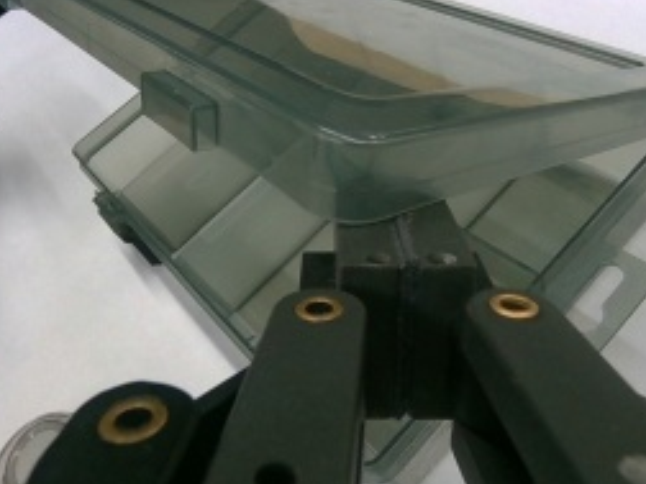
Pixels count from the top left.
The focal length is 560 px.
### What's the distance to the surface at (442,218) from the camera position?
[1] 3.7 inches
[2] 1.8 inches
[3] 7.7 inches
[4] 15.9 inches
1

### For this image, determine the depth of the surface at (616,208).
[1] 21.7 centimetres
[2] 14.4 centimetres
2

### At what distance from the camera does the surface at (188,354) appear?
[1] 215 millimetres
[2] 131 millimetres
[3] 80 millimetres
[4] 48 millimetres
1

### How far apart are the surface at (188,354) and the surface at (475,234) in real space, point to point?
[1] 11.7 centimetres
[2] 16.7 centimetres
1

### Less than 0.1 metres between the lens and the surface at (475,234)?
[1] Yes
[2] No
2

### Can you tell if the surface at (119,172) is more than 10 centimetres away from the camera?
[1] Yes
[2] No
1

